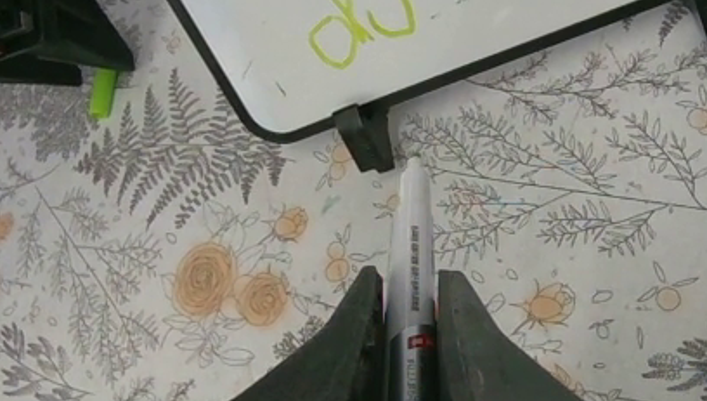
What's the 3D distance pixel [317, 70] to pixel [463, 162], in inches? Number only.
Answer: 3.1
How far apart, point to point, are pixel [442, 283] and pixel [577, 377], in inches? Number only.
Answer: 7.1
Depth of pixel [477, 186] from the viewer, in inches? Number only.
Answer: 13.3
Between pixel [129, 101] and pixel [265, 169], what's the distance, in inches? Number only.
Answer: 4.9
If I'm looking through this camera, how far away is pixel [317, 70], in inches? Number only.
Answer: 13.5
